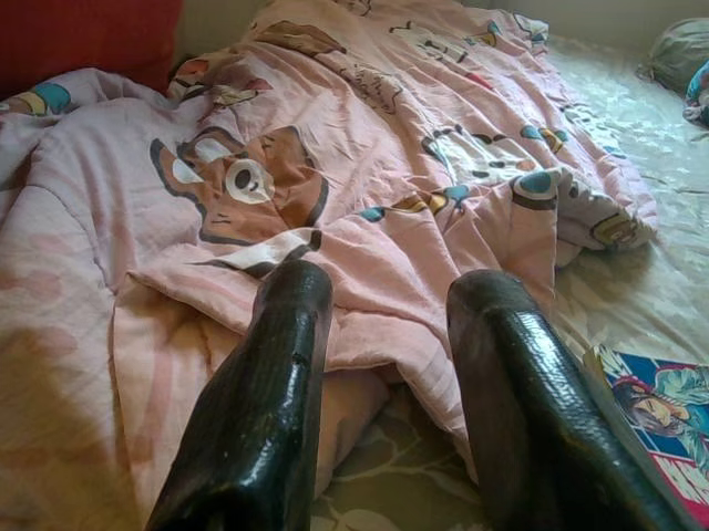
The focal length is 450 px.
Q: Estimate depth: the folds at (331, 134). [cm] Round it. Format: JSON
A: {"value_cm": 57}
Q: Estimate depth: point (495, 336). [cm] Round it. Format: JSON
A: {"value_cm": 7}
Q: Estimate depth: point (565, 358). [cm] Round it. Format: JSON
A: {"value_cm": 7}
Q: Estimate depth: point (22, 489). [cm] Round it. Format: JSON
A: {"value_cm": 22}
Q: Estimate depth: point (604, 235). [cm] Round it. Format: JSON
A: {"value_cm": 49}
Q: Estimate depth: point (197, 222). [cm] Round it. Format: JSON
A: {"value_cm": 38}
